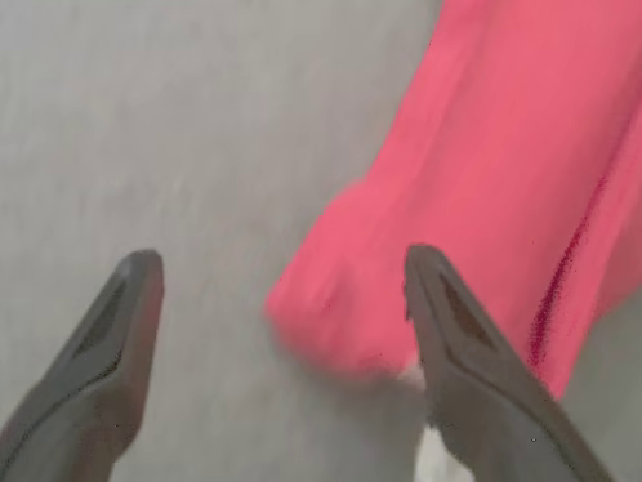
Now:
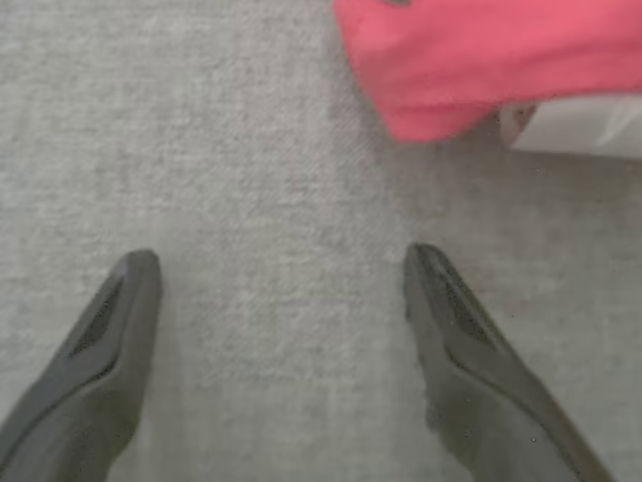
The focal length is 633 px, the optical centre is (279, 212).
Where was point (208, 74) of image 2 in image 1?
[24, 229]
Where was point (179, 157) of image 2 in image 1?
[14, 297]
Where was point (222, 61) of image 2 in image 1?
[33, 217]
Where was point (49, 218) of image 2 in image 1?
out of view
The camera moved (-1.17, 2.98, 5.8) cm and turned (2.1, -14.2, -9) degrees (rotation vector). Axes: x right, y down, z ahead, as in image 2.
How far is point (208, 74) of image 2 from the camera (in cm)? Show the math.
Same point in image 1: (24, 229)
Lens distortion: small
Corrected for the turn = (24, 229) rotated by (-2.1, 14.2, 9) degrees = (191, 225)
Parallax in y = 225 - 74 = 151 px
Pixels from centre = 225 - 212 = 13 px
Depth = (focal length × move down - pixels from centre × move ahead) / parallax = (633 × 2.98 - 13 × 5.8) / 151 = (1886.34 - 75.4) / 151 = 1810.94 / 151 = 12.0 cm
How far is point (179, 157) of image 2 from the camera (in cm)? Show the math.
Same point in image 1: (14, 297)
Lens distortion: small
Corrected for the turn = (14, 297) rotated by (-2.1, 14.2, 9) degrees = (172, 286)
Parallax in y = 286 - 157 = 129 px
Pixels from centre = 286 - 212 = 74 px
Depth = (focal length × move down - pixels from centre × move ahead) / parallax = (633 × 2.98 - 74 × 5.8) / 129 = (1886.34 - 429.2) / 129 = 1457.14 / 129 = 11.3 cm
